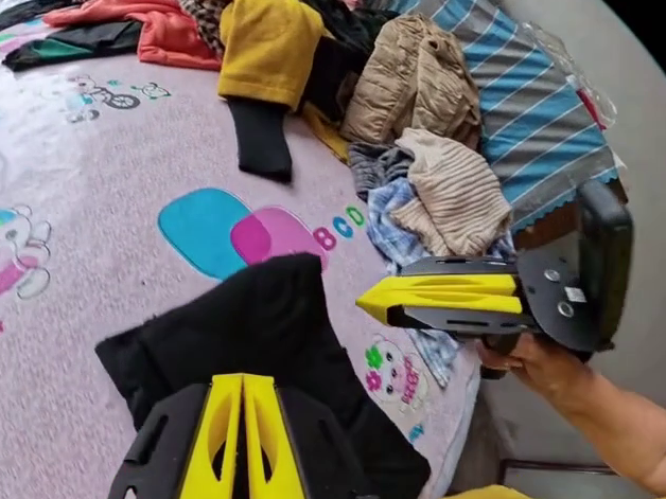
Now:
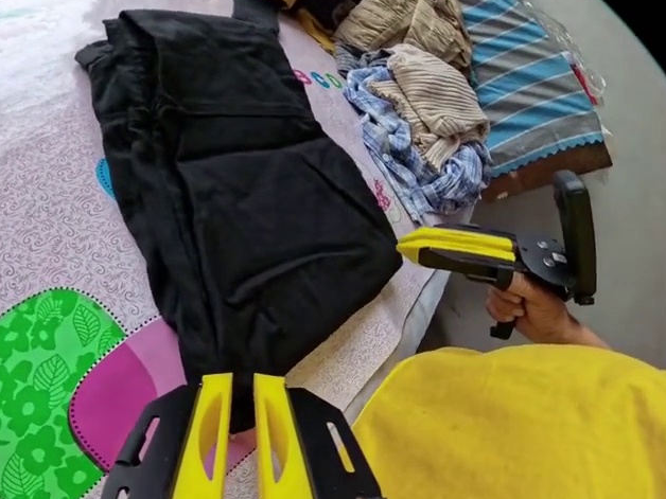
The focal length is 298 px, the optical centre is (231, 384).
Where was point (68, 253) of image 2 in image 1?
out of view
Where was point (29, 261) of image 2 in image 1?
out of view
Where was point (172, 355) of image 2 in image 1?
out of view
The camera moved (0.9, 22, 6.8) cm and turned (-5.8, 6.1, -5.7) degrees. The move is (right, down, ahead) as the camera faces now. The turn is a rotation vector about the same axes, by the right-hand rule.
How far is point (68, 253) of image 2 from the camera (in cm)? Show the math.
Same point in image 1: out of view, so can't triangulate
Estimated depth ≈ 15.6 cm
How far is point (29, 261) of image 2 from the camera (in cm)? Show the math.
Same point in image 1: out of view, so can't triangulate
Estimated depth ≈ 14.5 cm
